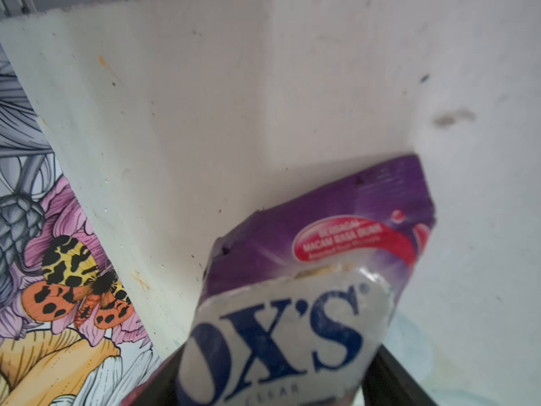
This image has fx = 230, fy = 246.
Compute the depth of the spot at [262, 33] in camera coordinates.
The spot at [262, 33] sits 77 millimetres from the camera.
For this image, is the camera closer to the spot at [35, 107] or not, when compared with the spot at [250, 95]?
nope
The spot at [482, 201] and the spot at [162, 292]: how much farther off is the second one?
The extra depth of the spot at [162, 292] over the spot at [482, 201] is 161 millimetres.
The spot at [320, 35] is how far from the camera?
The z-distance from the camera to the spot at [320, 35] is 68 millimetres.
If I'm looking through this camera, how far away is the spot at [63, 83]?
In camera coordinates, the spot at [63, 83] has a depth of 151 millimetres.
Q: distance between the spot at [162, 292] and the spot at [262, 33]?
The direct distance between the spot at [162, 292] and the spot at [262, 33] works out to 224 millimetres.
